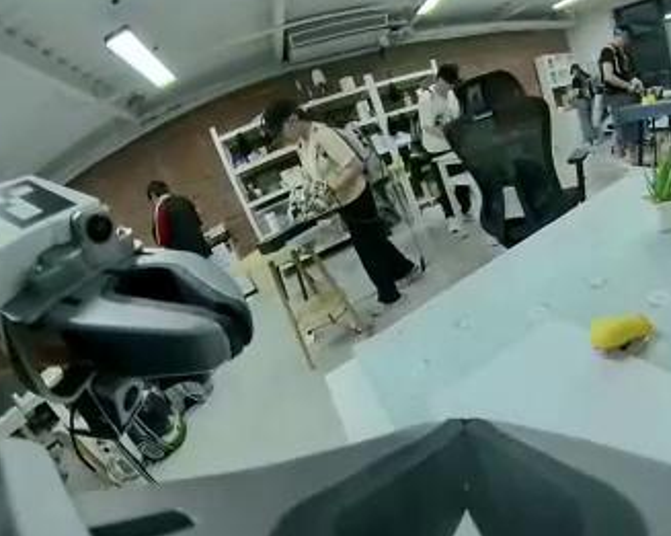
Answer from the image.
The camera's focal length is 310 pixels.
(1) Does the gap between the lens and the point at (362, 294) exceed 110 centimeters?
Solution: yep
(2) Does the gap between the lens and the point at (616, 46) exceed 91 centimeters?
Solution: yep
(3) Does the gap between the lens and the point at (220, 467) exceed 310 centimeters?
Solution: nope
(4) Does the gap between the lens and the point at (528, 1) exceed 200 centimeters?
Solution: yep
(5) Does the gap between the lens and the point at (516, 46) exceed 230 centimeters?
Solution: yep
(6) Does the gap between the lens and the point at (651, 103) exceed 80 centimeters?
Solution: yep
